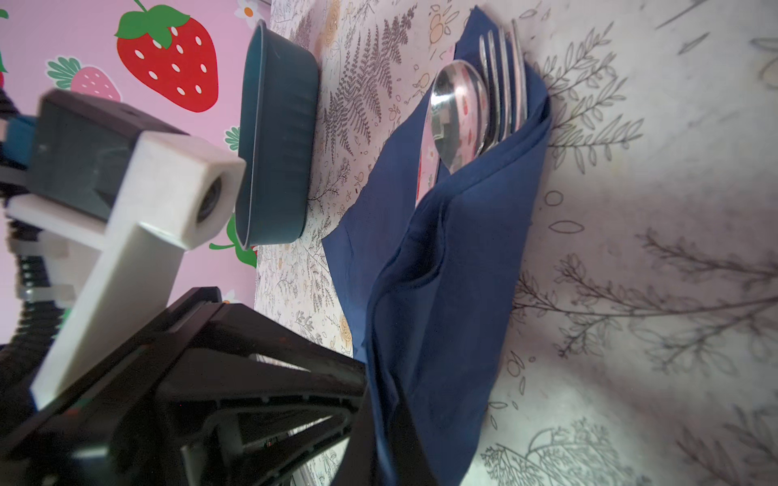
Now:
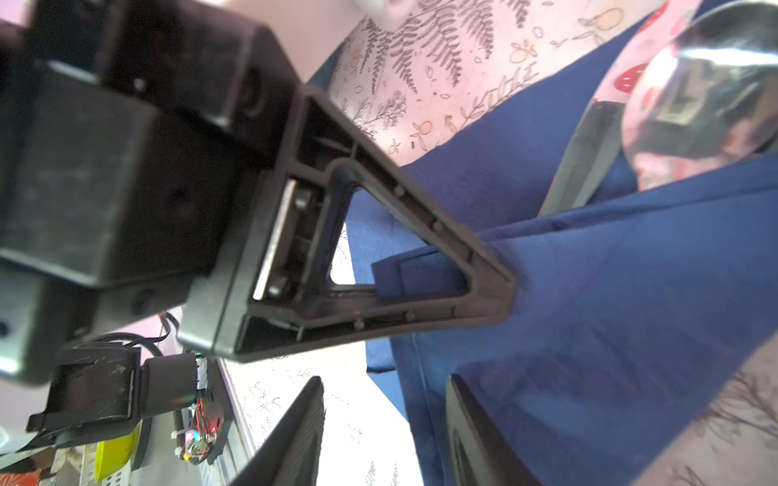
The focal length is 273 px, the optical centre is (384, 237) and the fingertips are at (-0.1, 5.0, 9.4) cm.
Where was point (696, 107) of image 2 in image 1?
[443, 128]
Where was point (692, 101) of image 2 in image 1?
[442, 125]
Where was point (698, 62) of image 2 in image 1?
[442, 100]
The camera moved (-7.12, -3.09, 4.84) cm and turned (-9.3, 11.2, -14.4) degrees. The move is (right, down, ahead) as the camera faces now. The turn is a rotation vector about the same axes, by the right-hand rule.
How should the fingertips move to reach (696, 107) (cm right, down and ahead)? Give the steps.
Match in image 1: (443, 128)
Lens distortion: small
With the camera's turn undone = (443, 128) rotated by (9.3, -11.2, 14.4) degrees = (423, 91)
Shift in x = 423 − 696 = -273 px
Pixels from centre = 423 − 384 = 39 px
Depth = (focal length × move right − pixels from centre × move ahead) / shift = (273 × (-7.12) − 39 × 4.84) / (-273) = (-1943.76 − 188.76) / (-273) = -2132.52 / (-273) = 7.8 cm
Right of the camera ≈ 8.9 cm
Down from the camera ≈ -3.5 cm
From the fingertips = (right, down, depth) − fingertips = (8.9, -3.5, 7.8) − (-0.1, 5.0, 9.4) = (9.0, -8.5, -1.6) cm
Would closing now pinch that exact spot? no
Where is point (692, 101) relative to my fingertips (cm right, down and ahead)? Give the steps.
Match in image 1: (442, 125)
Lens distortion: small
With the camera's turn undone = (442, 125) rotated by (9.3, -11.2, 14.4) degrees = (423, 87)
Shift in x = 423 − 692 = -269 px
Pixels from centre = 423 − 384 = 39 px
Depth = (focal length × move right − pixels from centre × move ahead) / shift = (273 × (-7.12) − 39 × 4.84) / (-269) = (-1943.76 − 188.76) / (-269) = -2132.52 / (-269) = 7.9 cm
Right of the camera ≈ 9.0 cm
Down from the camera ≈ -3.7 cm
From the fingertips = (right, down, depth) − fingertips = (9.0, -3.7, 7.9) − (-0.1, 5.0, 9.4) = (9.1, -8.7, -1.5) cm
Would closing now pinch that exact spot? no
